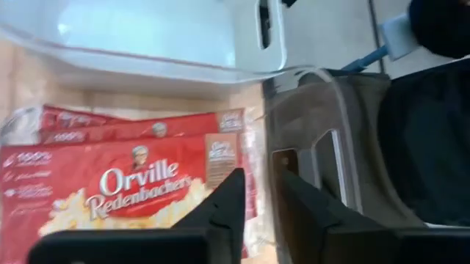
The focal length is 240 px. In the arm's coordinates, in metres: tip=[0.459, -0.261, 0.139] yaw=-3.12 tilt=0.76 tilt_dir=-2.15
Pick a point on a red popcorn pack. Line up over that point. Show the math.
Red popcorn pack: pixel (221, 122)
Going straight down, the gripper lands at: (196, 184)
Offset right in the picture ≈ 0.024 m
Offset up in the picture ≈ 0.056 m
Picture right, in the arm's axes = (cos(yaw), sin(yaw)) = (cos(-3.12), sin(-3.12)) = (-1.000, -0.022)
Picture up, in the arm's axes = (-sin(yaw), cos(yaw)) = (0.022, -1.000)
Move = offset right * picture right + offset up * picture up = 0.024 * (-1.000, -0.022) + 0.056 * (0.022, -1.000) = (-0.023, -0.057) m
Goal = tip + move = (0.459, -0.261) + (-0.023, -0.057) = (0.436, -0.318) m
Distance to move = sqrt((-0.023)^2 + (-0.057)^2) = 0.061 m
Lined up to begin with (within 0.02 m)? 0.061 >= 0.02, so no
